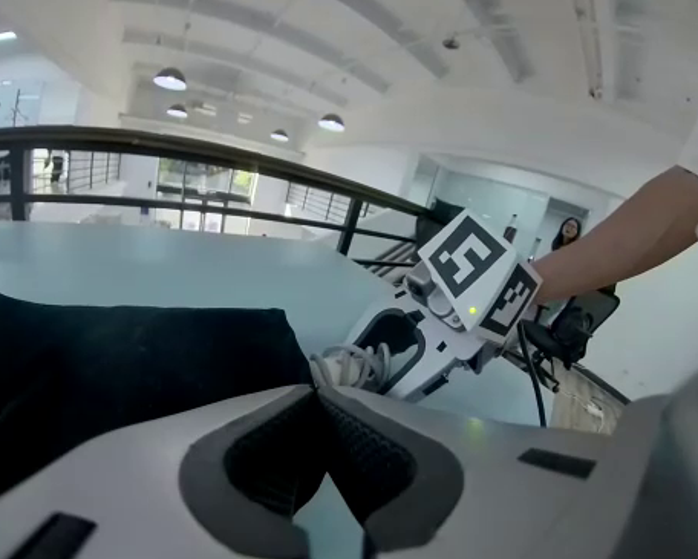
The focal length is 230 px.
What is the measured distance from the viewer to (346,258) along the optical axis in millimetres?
783

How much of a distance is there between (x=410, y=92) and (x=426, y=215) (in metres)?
4.528

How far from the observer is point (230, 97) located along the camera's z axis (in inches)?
178.18

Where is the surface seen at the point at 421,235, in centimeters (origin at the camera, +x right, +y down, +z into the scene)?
(47.2, -28.3, 148.0)

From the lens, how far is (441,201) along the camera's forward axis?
1515 mm

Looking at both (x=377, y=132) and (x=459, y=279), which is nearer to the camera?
(x=459, y=279)

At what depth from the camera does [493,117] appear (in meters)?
3.271

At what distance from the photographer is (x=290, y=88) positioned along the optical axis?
15.274ft

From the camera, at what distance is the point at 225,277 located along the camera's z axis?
398 millimetres

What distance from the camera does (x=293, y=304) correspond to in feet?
1.294

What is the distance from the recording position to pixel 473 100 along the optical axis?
134.79 inches

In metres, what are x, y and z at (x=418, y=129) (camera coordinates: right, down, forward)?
(1.502, -3.029, 4.233)

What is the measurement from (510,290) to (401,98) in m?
5.846

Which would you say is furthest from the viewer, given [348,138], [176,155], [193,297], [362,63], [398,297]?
[348,138]

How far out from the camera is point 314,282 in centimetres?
51.2

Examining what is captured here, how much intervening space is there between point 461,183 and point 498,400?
6.321 m

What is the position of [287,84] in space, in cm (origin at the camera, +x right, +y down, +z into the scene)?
(-137.4, -484.6, 456.9)

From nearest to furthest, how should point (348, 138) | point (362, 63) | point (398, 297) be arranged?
point (398, 297), point (362, 63), point (348, 138)

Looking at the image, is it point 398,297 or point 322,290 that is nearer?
point 398,297

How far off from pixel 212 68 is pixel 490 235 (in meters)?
6.598

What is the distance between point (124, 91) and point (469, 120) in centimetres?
771.7

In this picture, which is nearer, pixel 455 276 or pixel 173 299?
pixel 455 276

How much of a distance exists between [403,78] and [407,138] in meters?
1.283
